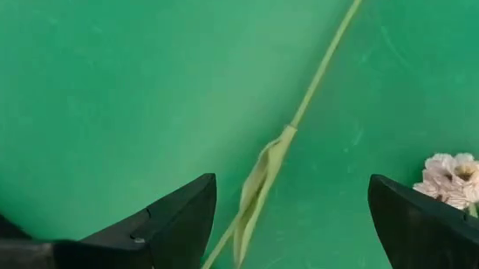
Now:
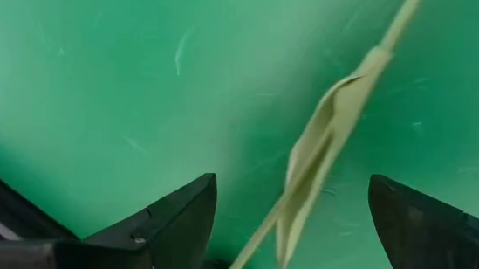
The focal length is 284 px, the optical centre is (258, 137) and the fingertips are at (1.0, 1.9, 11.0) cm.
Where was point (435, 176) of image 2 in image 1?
[327, 199]
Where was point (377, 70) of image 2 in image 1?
[289, 137]
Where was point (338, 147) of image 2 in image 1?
[270, 183]
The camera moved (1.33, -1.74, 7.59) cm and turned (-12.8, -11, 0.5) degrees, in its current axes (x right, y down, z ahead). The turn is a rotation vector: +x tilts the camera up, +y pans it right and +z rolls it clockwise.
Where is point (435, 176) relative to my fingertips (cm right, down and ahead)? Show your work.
Match in image 1: (327, 199)
Lens distortion: small
With the camera's turn undone = (327, 199) rotated by (12.8, 11, -0.5) degrees = (386, 136)
Disparity in x = 386 - 435 = -49 px
Pixels from centre = 386 - 258 = 128 px
Depth = (focal length · move right - pixels from centre · move ahead) / disparity = (284 · 1.33 - 128 · 7.59) / (-49) = (377.72 - 971.52) / (-49) = -593.8 / (-49) = 12.1 cm
Right of the camera = (x - centre x) · depth / focal length = (435 - 258) · 12.1 / 284 = 7.5 cm
Down from the camera = (y - centre y) · depth / focal length = (176 - 137) · 12.1 / 284 = 1.7 cm
From the fingertips = (right, down, depth) - fingertips = (7.5, 1.7, 12.1) - (1.0, 1.9, 11.0) = (6.5, -0.2, 1.1) cm
If I closed now, would that point be between the fingertips? no
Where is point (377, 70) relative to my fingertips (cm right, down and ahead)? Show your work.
Match in image 1: (289, 137)
Lens distortion: small
With the camera's turn undone = (289, 137) rotated by (12.8, 11, -0.5) degrees = (348, 70)
Disparity in x = 348 - 377 = -29 px
Pixels from centre = 348 - 258 = 90 px
Depth = (focal length · move right - pixels from centre · move ahead) / disparity = (284 · 1.33 - 90 · 7.59) / (-29) = (377.72 - 683.1) / (-29) = -305.38 / (-29) = 10.5 cm
Right of the camera = (x - centre x) · depth / focal length = (377 - 258) · 10.5 / 284 = 4.4 cm
Down from the camera = (y - centre y) · depth / focal length = (70 - 137) · 10.5 / 284 = -2.5 cm
From the fingertips = (right, down, depth) - fingertips = (4.4, -2.5, 10.5) - (1.0, 1.9, 11.0) = (3.4, -4.4, -0.5) cm
If I closed now, would that point be between the fingertips? no
